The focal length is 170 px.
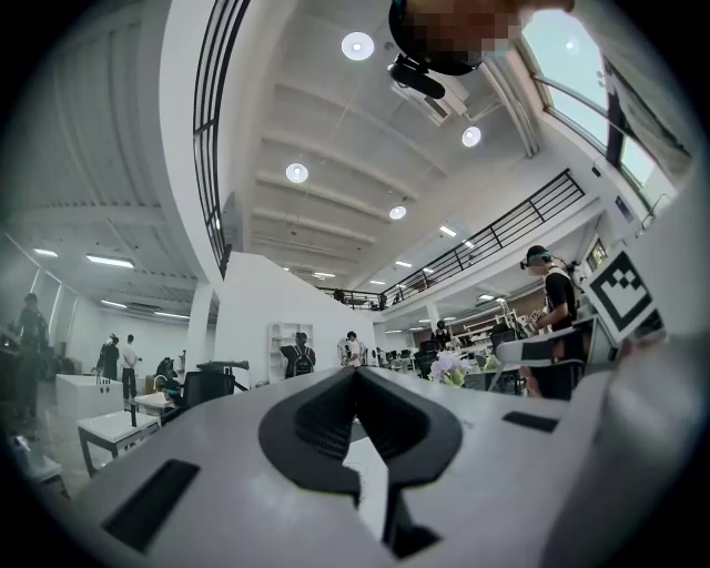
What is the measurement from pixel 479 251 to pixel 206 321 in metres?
7.54

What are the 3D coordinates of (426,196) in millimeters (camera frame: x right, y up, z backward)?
(2989, 3595, -6213)

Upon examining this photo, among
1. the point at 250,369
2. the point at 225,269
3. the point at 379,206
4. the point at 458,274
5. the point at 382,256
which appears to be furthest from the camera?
the point at 382,256

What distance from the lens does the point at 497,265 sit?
382.3cm

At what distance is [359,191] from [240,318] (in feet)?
19.61

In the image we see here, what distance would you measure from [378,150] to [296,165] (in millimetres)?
2794

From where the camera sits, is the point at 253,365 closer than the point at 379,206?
Yes

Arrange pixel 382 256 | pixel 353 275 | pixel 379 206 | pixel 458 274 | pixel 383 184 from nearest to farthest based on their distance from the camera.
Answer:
pixel 458 274 → pixel 383 184 → pixel 379 206 → pixel 382 256 → pixel 353 275

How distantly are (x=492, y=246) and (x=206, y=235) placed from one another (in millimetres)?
6869

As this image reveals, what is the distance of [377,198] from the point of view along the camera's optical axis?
6.51 metres

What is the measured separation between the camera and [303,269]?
33.178 feet

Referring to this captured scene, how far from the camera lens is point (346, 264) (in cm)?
1066.9

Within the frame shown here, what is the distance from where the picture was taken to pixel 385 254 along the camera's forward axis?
8.61 metres

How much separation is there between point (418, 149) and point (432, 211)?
8.394 ft

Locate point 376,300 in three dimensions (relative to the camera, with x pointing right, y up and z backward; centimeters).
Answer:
(120.4, -94.3, -911.5)

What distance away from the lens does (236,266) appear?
153.18 inches

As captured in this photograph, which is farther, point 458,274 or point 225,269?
point 458,274

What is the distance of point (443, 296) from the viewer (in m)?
5.29

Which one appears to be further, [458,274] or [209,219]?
[458,274]

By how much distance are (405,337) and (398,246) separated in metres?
5.93

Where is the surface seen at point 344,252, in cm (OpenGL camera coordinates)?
(-58.9, 175.8, -945.4)

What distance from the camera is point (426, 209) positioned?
6.36 meters

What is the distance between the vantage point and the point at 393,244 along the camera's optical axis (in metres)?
8.10
